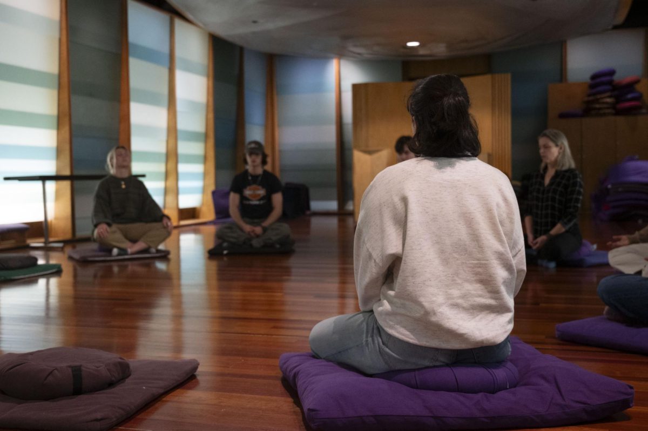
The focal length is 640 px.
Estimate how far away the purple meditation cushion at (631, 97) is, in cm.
939.1
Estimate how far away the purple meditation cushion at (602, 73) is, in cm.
950.8
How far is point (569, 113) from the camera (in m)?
9.73
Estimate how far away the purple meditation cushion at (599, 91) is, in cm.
954.7
